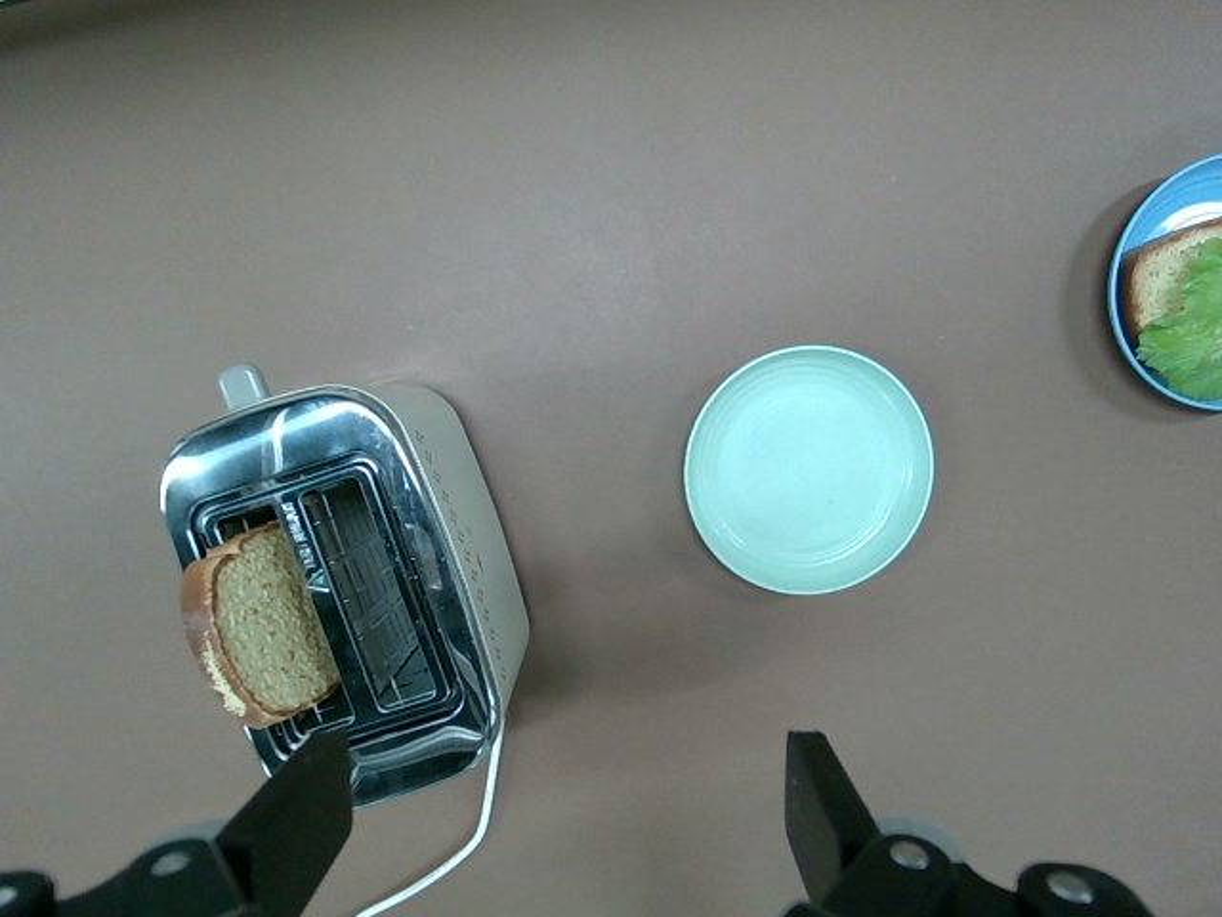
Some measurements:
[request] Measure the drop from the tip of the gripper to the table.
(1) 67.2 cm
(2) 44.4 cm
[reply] 2
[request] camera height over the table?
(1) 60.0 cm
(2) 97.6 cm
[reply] 1
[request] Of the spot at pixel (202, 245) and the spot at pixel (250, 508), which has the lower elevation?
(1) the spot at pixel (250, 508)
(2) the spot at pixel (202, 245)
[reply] 2
